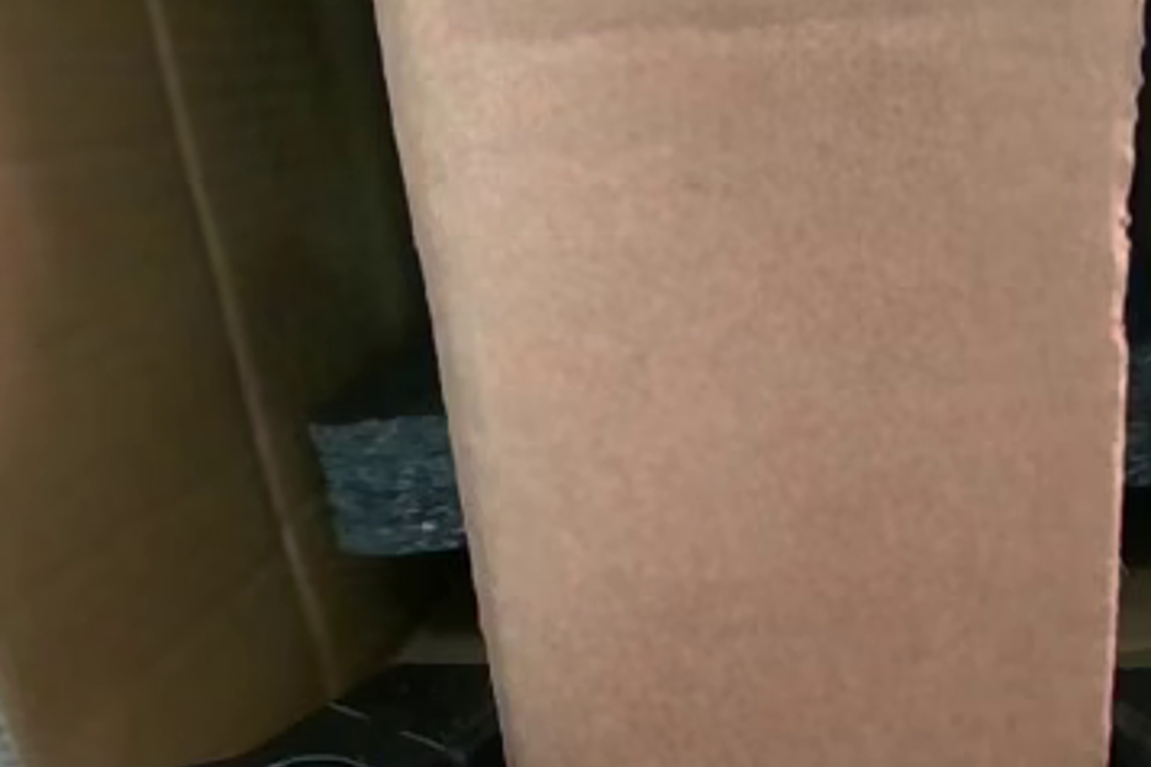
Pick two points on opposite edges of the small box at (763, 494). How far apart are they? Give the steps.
Real size ≈ 5.5 cm
Endpoints: (465, 494), (1117, 494)
Size in pixels = 1117 - 465 = 652 px
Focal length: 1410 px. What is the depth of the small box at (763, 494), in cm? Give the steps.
Depth = focal length * real size / size in pixels = 1410 * 5.5 / 652 = 11.9 cm
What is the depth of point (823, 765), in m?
0.127
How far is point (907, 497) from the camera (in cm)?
11.8
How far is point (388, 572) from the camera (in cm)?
45.7
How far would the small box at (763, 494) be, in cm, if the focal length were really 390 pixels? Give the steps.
Depth = focal length * real size / size in pixels = 390 * 5.5 / 652 = 3.3 cm
